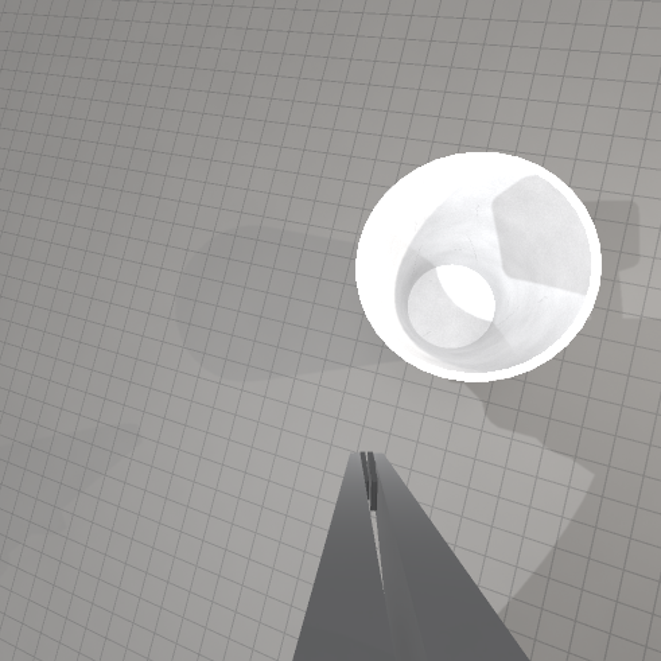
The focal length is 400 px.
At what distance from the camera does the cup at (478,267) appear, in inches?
It's 9.2in away.
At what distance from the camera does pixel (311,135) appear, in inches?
It's 11.0in away.
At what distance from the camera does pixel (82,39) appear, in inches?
It's 13.2in away.
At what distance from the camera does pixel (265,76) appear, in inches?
It's 11.5in away.
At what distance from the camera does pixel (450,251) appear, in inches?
It's 8.9in away.
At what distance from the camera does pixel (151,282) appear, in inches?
It's 11.8in away.
